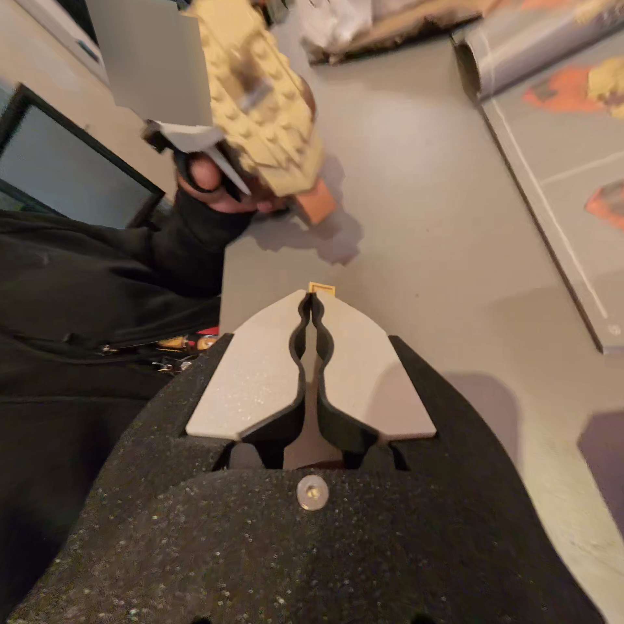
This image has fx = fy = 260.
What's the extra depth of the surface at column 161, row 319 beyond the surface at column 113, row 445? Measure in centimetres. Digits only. 7.6
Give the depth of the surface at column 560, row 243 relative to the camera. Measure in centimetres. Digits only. 12.9
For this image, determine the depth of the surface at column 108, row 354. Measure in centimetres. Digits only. 22.6
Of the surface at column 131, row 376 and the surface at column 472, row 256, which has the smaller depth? surface at column 472, row 256
